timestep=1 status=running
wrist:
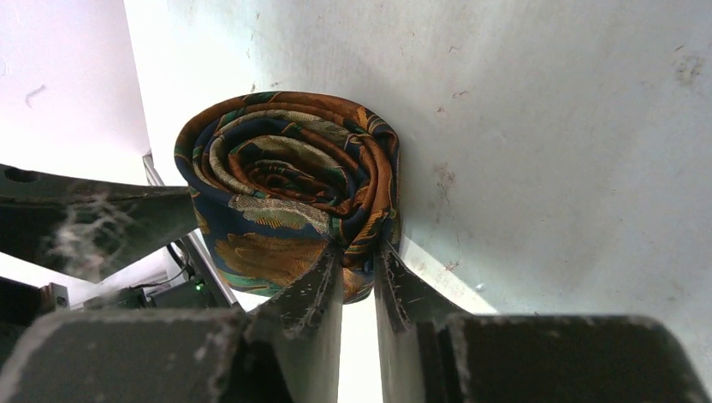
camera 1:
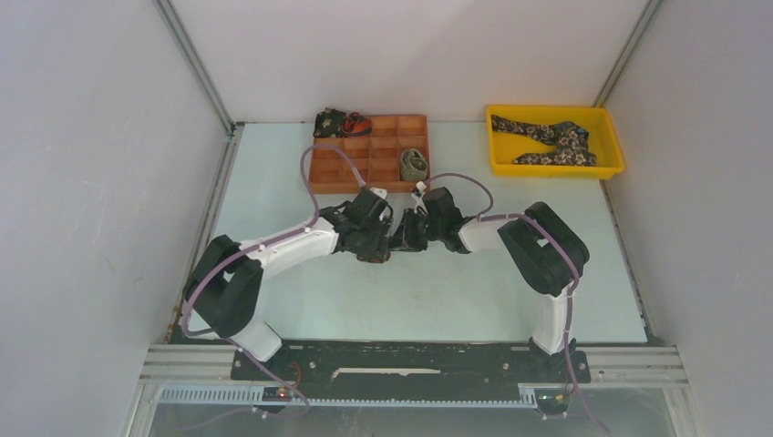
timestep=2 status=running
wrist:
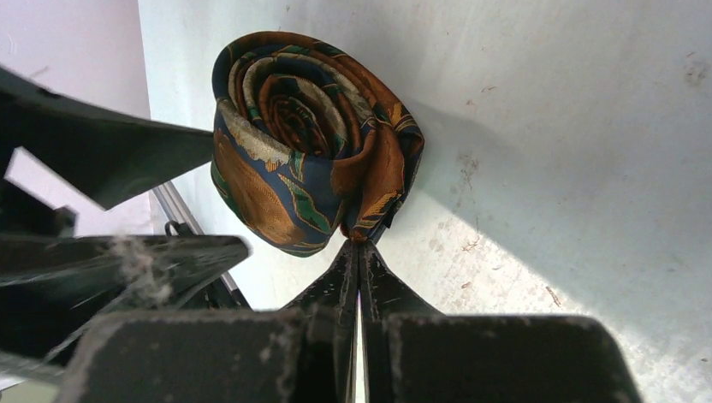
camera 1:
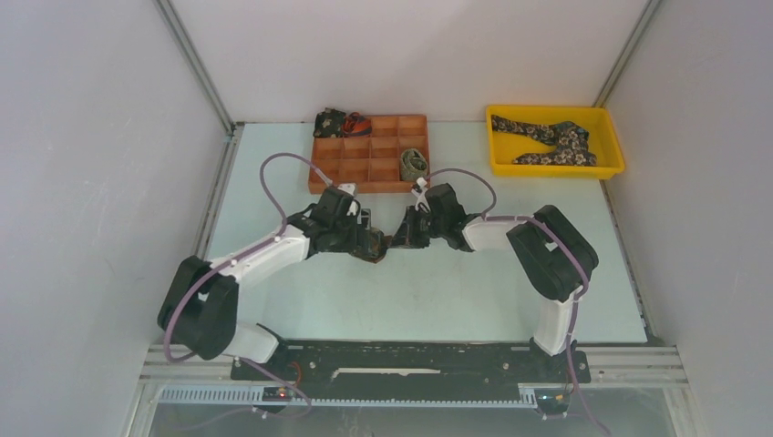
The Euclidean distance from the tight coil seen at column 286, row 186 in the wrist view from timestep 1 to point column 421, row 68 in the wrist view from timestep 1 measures 6.9 centimetres.
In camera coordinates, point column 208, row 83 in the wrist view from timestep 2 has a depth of 33.5 centimetres.
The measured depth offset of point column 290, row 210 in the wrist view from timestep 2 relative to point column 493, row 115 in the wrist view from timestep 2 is 2.1 centimetres.
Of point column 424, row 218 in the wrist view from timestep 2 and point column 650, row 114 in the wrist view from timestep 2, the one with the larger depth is point column 424, row 218 in the wrist view from timestep 2.
